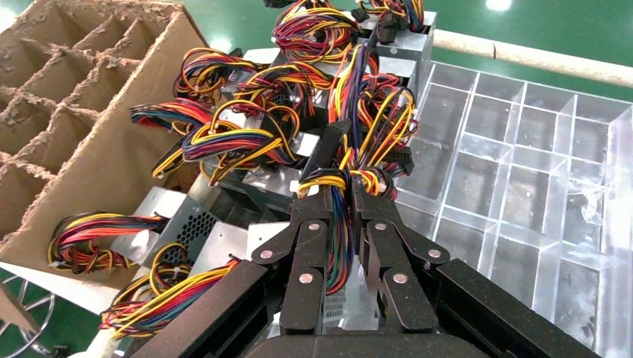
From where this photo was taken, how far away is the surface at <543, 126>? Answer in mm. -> 531 millimetres
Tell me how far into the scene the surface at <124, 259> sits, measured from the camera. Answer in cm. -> 40.1 centimetres
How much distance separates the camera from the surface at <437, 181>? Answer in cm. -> 50.9 centimetres
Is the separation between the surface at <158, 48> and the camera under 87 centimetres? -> Yep
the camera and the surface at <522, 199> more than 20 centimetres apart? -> Yep
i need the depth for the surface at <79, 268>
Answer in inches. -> 14.8 inches
